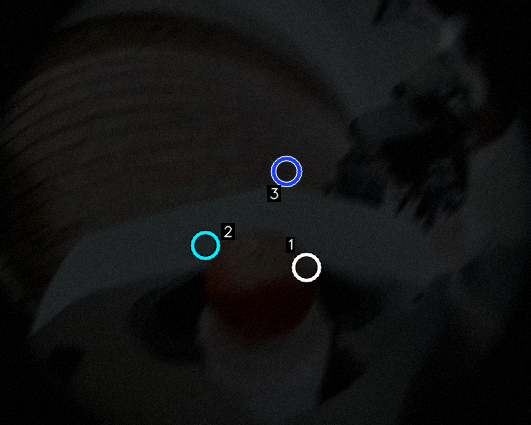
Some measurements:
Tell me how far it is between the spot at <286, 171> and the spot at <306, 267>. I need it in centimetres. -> Somewhere around 61.4 cm.
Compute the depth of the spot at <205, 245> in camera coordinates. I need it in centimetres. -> Depth: 19.0 cm.
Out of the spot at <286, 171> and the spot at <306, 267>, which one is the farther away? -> The spot at <286, 171> lies farther out.
